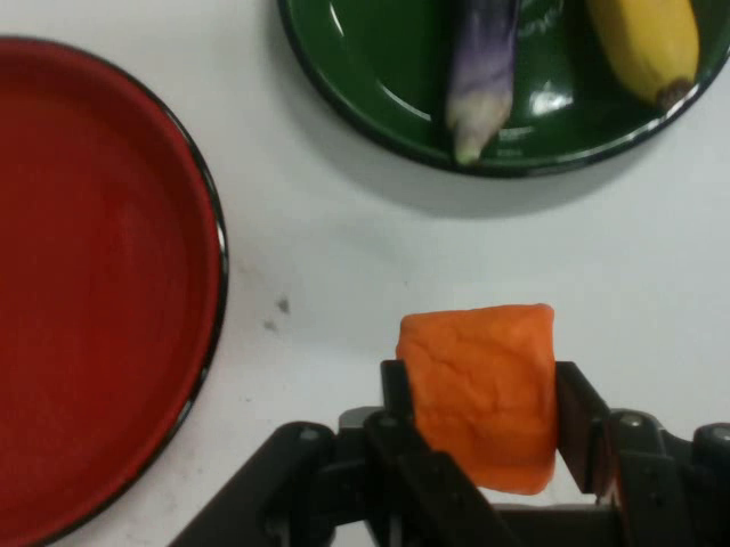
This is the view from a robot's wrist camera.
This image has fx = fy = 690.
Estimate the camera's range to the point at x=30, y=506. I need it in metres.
Close to 0.292 m.
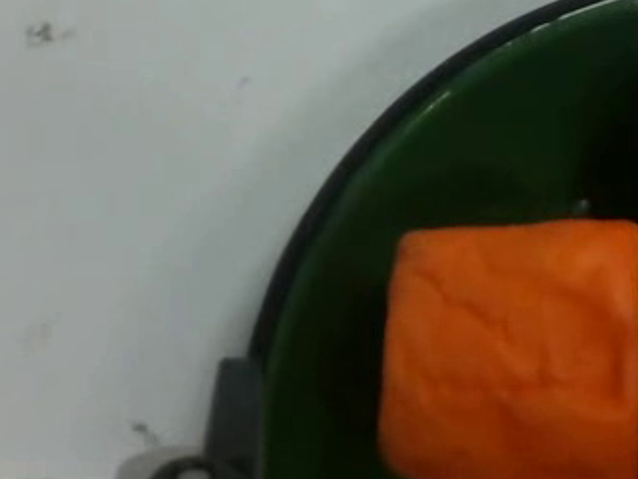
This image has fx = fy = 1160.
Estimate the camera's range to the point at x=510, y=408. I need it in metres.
Close to 0.220 m.
